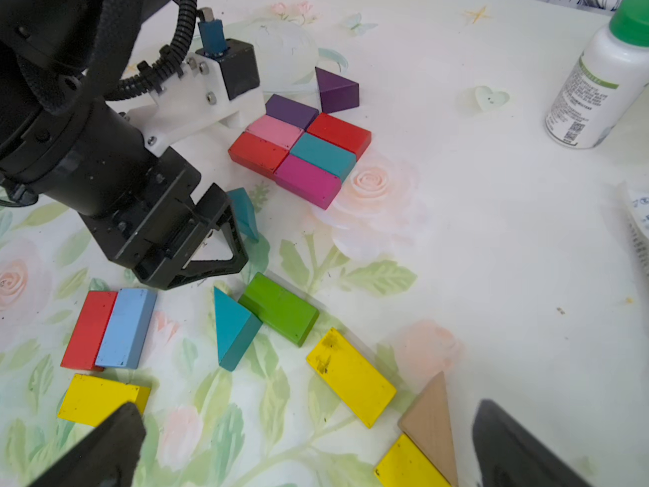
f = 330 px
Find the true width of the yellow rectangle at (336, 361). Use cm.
2.9 cm

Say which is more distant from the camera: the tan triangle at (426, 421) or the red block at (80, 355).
That's the red block.

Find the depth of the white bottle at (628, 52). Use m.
Roughly 0.234 m from the viewpoint.

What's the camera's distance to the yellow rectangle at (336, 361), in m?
Around 0.236 m.

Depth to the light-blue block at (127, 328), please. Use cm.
Around 26.9 cm.

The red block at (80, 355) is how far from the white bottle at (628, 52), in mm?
~457 mm

